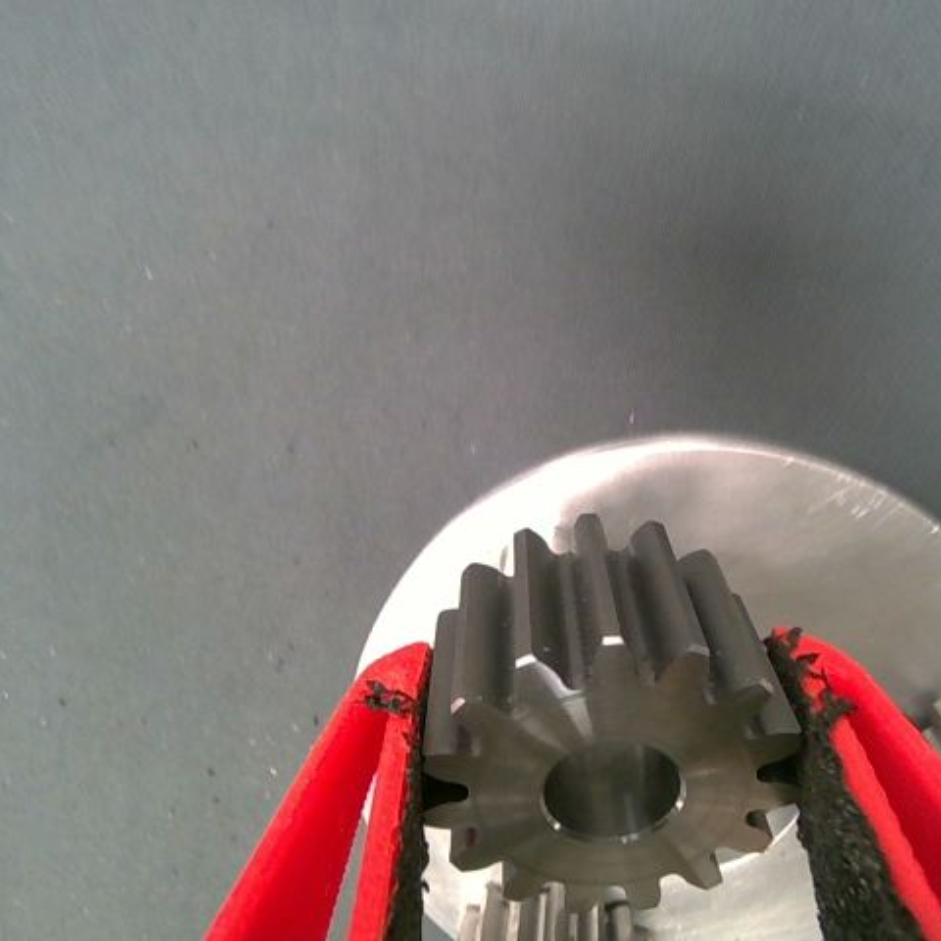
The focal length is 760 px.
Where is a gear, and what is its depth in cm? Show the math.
Position in the image: (610, 724)
Edges: (431, 697), (799, 736)
Apparent size = √((799 − 431)² + (736 − 697)²) = 370 px
Actual size ≈ 4.0 cm
Distance from the camera = focal length × actual size / apparent size = 760 × 4.0 / 370 = 8.2 cm
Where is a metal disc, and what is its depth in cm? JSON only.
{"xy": [828, 553], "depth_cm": 14.5}
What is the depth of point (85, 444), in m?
0.16
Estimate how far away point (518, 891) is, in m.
0.09
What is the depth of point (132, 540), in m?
0.16
